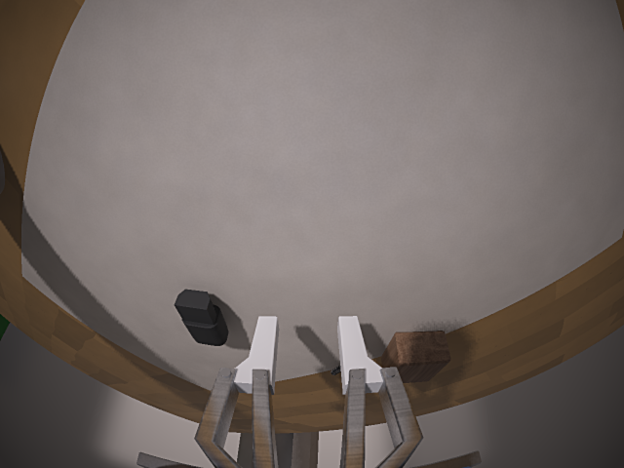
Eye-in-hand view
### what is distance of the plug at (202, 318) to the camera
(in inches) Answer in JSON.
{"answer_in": 6.0}

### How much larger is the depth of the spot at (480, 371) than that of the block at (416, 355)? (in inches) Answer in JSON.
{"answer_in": 3.6}

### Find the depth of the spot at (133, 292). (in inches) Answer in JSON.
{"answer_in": 6.7}

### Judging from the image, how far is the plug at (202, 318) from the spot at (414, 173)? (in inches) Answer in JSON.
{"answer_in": 5.4}

